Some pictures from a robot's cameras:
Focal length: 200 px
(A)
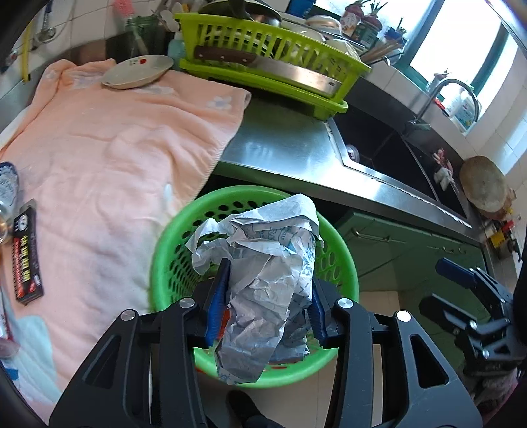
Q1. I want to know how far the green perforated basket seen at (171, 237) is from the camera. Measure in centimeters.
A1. ~22.2 cm

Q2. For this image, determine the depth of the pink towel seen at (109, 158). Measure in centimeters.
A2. ~20.4 cm

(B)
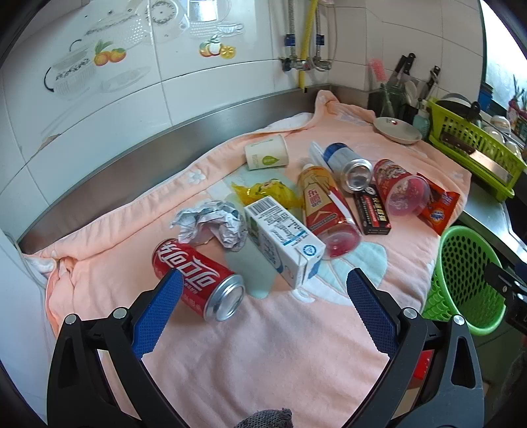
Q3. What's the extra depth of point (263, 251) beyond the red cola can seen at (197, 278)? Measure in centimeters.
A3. ~8.3 cm

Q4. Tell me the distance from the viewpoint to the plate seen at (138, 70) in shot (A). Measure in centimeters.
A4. ~33.7 cm

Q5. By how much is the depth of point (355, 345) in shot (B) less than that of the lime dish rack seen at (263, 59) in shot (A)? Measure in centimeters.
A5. 12.5 cm

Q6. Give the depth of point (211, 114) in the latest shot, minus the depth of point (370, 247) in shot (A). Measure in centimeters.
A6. -8.1 cm

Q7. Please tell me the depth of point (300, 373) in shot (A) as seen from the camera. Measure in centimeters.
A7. ~17.4 cm

